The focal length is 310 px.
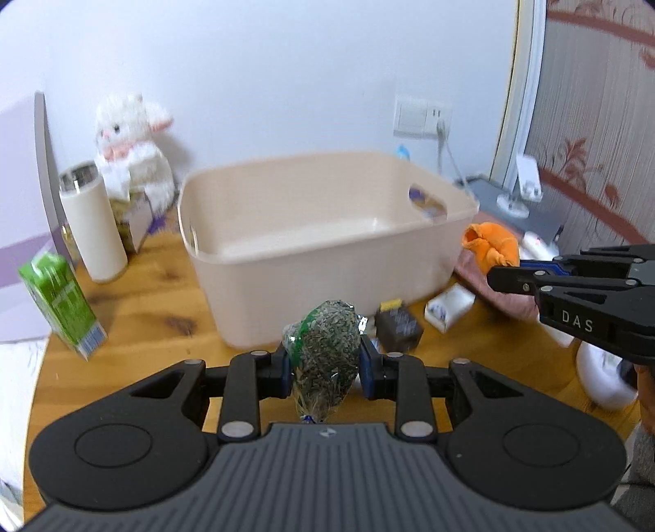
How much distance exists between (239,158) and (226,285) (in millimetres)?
468

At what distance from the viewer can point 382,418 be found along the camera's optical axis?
0.227m

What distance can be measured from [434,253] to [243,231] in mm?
247

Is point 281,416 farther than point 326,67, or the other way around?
point 326,67

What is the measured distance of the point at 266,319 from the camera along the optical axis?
245mm

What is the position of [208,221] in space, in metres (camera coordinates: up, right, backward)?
(0.057, -0.153, -0.361)

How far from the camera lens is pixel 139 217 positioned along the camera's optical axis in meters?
0.400

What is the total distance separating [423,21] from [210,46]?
47.1 cm

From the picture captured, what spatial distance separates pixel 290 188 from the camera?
395 millimetres

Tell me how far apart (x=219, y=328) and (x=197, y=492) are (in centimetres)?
22.7

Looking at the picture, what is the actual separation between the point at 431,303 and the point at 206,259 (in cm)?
23.4

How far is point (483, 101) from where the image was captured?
68.4cm

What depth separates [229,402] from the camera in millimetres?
70

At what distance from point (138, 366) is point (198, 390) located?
22.7 centimetres

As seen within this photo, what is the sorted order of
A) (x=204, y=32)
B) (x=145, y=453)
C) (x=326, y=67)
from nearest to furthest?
(x=145, y=453), (x=204, y=32), (x=326, y=67)

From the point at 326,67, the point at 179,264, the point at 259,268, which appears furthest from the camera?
the point at 326,67

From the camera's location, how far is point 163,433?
0.173ft

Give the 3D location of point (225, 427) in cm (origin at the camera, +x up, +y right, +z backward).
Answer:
(-3.7, -2.4, -6.0)

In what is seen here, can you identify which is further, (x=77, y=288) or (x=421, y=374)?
(x=77, y=288)

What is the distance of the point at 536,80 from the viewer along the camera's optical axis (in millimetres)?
612

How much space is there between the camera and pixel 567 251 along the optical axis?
67.9cm

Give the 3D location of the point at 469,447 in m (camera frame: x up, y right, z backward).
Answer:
(-0.037, 0.029, -0.050)

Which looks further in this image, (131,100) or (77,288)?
(131,100)
